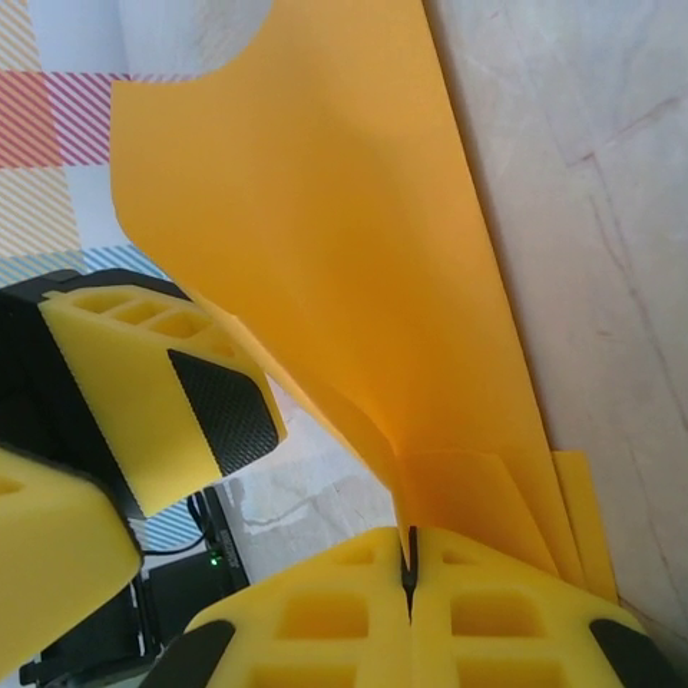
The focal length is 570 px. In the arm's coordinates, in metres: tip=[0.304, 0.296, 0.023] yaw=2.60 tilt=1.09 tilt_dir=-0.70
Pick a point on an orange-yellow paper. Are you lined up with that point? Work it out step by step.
Orange-yellow paper: at (295, 182)
Where the gripper would land, going straight down: (475, 534)
Gap right in the image ≈ -0.038 m
Gap up in the image ≈ 0.059 m
Image right, in the arm's axes = (cos(yaw), sin(yaw)) = (cos(2.60), sin(2.60)) = (-0.857, 0.516)
Image up, in the arm's axes = (-sin(yaw), cos(yaw)) = (-0.516, -0.857)
Move = gap right * image right + gap up * image up = -0.038 * (-0.857, 0.516) + 0.059 * (-0.516, -0.857) = (0.002, -0.070) m
Target = tip + move = (0.304, 0.296) + (0.002, -0.070) = (0.306, 0.226) m
Distance to move = sqrt(0.002^2 + (-0.070)^2) = 0.070 m
Lined up (within 0.02 m)? 0.070 >= 0.02, so no
